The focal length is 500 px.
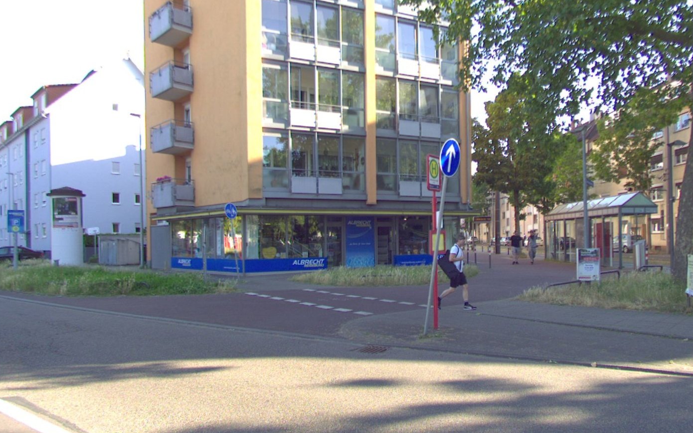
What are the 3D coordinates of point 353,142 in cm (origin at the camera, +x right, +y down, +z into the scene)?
(36, -333, 2306)

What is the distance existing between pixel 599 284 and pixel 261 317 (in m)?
9.17

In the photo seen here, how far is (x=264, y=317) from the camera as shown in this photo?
10959mm

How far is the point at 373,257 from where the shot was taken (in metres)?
23.4

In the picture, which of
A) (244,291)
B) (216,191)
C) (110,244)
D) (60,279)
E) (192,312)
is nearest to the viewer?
(192,312)

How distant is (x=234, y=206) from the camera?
19159mm

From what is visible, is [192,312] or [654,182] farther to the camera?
[654,182]

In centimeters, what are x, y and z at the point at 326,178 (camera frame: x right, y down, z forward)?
(-88, -167, 2296)

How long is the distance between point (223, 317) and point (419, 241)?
18.5m

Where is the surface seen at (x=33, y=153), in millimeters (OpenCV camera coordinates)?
(-29454, -5702, 49416)

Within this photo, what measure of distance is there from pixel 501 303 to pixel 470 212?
1206 centimetres

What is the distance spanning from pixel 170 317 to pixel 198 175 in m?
14.5

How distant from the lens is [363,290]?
15.7m

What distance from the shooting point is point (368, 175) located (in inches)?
865

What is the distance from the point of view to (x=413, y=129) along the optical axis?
2292 cm

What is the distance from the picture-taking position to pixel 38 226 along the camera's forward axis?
4767 cm

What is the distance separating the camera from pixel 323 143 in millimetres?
22862

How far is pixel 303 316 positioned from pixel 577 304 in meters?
6.44

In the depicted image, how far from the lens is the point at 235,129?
22.0 meters

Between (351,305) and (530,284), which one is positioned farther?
(530,284)

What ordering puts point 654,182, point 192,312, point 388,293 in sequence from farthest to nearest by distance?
1. point 654,182
2. point 388,293
3. point 192,312

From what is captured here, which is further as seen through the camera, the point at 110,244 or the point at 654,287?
the point at 110,244

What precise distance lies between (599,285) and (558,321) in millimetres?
4944
